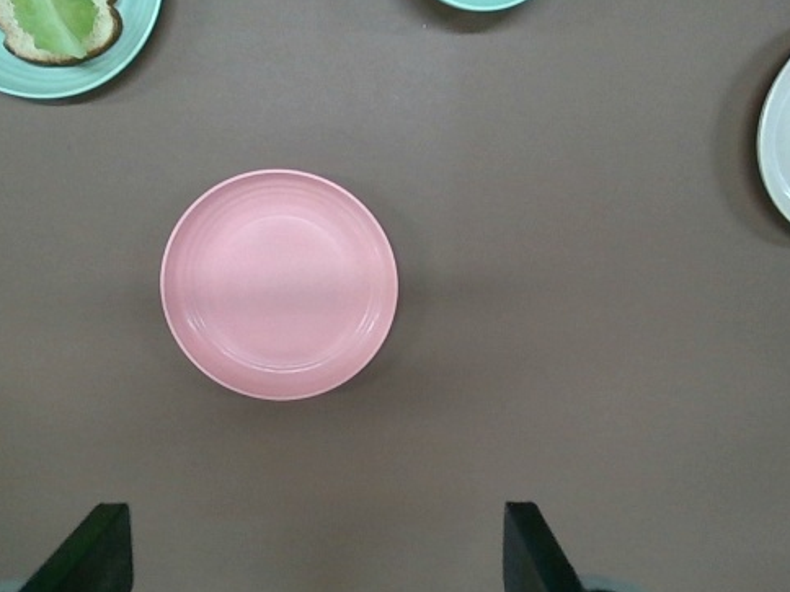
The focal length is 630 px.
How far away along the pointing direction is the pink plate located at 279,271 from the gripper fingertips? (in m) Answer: ~0.393 meters.
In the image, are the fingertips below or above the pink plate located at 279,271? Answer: Below.
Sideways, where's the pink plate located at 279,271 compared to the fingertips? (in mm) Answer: Left: 60 millimeters.
